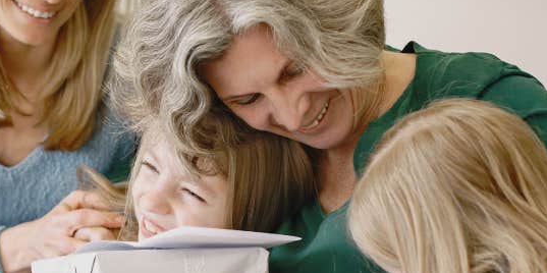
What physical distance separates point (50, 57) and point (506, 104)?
928 mm

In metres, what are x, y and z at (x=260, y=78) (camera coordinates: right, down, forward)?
(-0.02, -0.07, 1.51)

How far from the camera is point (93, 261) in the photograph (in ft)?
4.93

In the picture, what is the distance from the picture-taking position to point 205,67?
1543mm

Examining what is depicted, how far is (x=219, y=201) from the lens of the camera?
1.73m

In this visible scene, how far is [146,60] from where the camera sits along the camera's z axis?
5.18ft

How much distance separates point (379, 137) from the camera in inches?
63.6

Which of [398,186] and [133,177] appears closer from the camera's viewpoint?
[398,186]

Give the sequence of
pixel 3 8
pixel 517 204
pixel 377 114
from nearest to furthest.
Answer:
pixel 517 204
pixel 377 114
pixel 3 8

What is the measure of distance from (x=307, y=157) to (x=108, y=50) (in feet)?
1.77

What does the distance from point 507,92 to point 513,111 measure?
6cm

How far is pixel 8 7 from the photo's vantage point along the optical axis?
1974 mm

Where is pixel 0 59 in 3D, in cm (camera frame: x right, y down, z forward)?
(-49, -14, 209)

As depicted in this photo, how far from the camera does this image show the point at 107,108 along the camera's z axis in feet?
6.90

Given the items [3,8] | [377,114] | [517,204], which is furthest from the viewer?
[3,8]

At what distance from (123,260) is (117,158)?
0.63 m

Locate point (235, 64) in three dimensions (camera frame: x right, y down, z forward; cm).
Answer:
(-5, -9, 152)

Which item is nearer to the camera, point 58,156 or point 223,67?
point 223,67

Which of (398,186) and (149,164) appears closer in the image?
(398,186)

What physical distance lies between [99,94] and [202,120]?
495 mm

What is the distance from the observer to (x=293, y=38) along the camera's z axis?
148cm

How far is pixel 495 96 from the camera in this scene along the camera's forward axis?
5.14ft

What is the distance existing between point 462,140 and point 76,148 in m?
0.89
